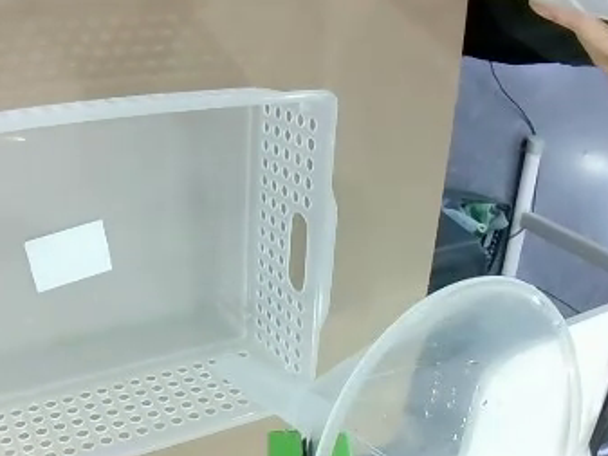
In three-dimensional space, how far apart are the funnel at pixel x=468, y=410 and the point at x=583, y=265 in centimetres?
256.2 cm
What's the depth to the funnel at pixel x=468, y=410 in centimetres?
17.5 cm
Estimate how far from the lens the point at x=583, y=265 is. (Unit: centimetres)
249.3 cm
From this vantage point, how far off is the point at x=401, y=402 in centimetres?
17.8 cm
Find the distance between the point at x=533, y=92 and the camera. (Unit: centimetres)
197.5 cm
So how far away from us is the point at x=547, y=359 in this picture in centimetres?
17.6 cm
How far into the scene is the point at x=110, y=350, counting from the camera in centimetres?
42.5 cm
